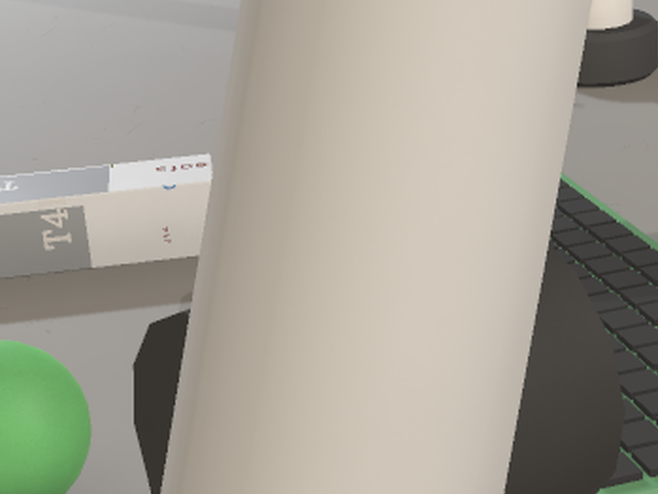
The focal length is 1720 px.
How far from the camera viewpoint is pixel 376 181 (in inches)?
11.90

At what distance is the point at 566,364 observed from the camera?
1.402ft

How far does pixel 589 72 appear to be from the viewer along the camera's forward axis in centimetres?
108.7

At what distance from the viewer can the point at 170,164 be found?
2.919 feet

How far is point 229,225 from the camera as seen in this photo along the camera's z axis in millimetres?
318

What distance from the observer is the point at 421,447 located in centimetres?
31.0

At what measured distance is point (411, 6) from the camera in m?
0.30

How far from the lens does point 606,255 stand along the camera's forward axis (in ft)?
2.59
